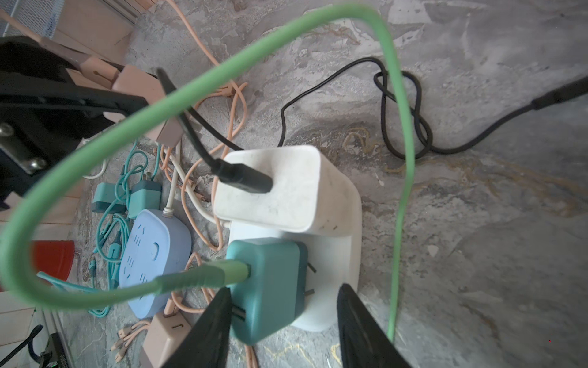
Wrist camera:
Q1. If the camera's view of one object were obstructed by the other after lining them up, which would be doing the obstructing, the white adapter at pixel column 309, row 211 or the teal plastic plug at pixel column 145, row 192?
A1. The white adapter

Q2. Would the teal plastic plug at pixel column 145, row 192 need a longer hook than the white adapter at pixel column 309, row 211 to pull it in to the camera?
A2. Yes

